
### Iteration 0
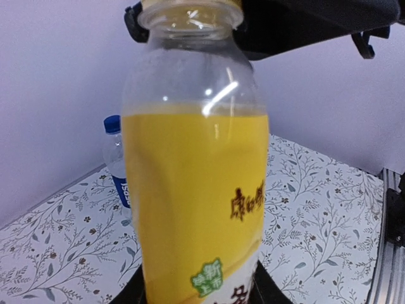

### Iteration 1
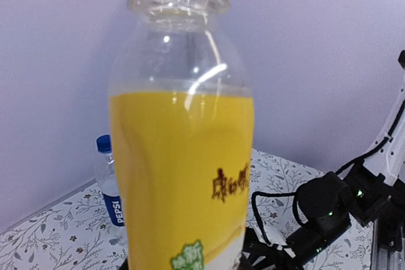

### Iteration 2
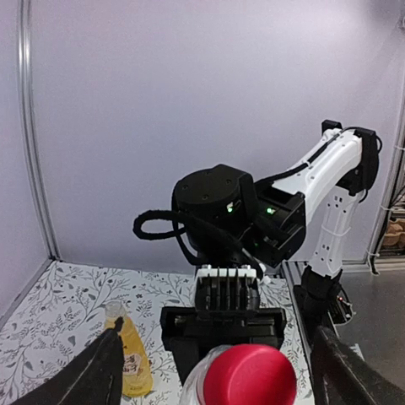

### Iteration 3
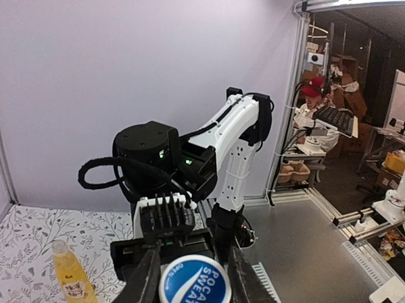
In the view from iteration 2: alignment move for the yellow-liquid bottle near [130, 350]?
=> Left: 131 millimeters and down: 283 millimeters.
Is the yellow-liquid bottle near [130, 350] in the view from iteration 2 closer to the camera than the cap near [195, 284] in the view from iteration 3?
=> No.
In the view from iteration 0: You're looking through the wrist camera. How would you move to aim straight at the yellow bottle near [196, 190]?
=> Left: 1 millimeter and up: 60 millimeters.
